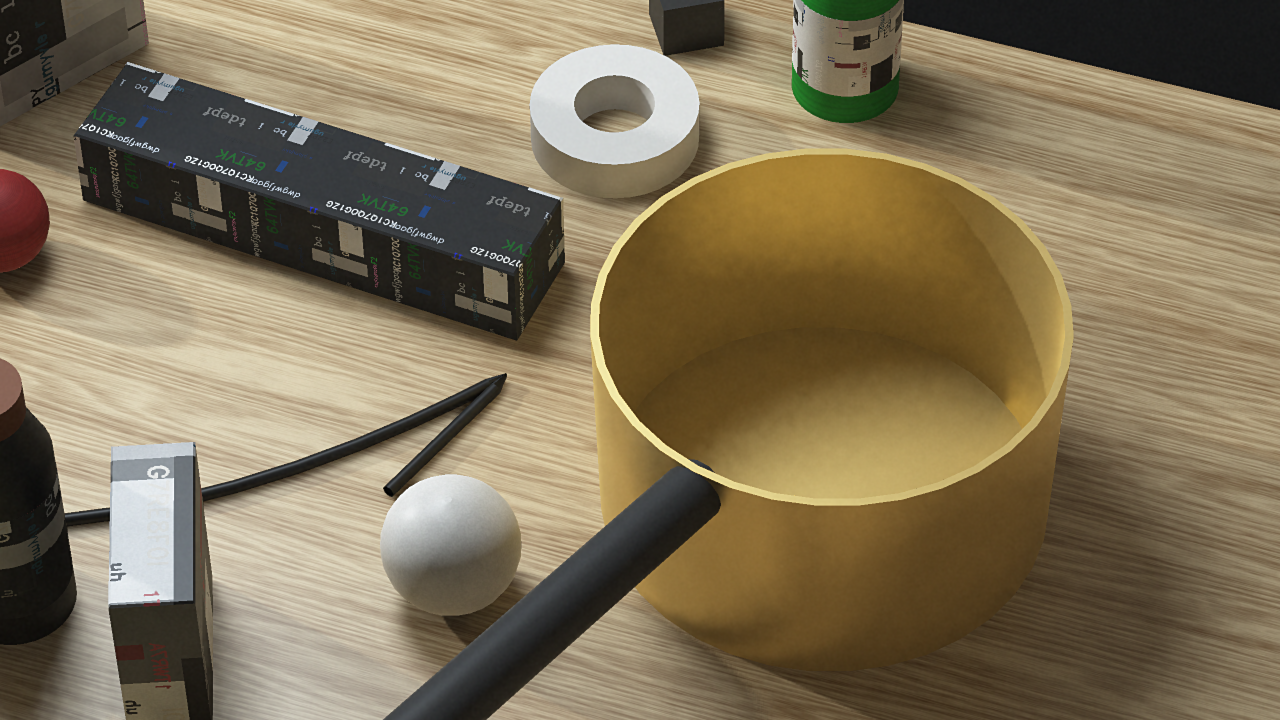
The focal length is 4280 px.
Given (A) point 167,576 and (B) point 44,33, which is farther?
(B) point 44,33

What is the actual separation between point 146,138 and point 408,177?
0.104m

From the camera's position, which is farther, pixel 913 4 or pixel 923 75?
pixel 913 4

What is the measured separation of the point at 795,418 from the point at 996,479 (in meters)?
0.142

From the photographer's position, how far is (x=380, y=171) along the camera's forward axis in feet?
5.366

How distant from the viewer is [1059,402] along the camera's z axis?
1.492 m

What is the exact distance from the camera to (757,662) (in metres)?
1.524

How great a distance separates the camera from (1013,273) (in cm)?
155.2

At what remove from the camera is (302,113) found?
1.710m

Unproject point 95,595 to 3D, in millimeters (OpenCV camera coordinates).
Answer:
(-197, 85, 1546)

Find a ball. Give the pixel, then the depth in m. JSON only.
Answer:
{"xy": [450, 545], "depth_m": 1.503}

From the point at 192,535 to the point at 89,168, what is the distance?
245 mm

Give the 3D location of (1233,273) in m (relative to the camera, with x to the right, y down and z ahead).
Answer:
(0.229, -0.033, 1.649)

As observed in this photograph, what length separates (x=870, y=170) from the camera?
5.129 ft

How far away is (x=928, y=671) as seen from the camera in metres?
1.521

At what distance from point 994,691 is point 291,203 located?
33.1 cm

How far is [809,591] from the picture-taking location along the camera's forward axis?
1.486 meters

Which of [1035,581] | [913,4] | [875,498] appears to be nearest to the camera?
[875,498]

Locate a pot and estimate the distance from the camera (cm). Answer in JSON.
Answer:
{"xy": [809, 392], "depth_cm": 160.4}
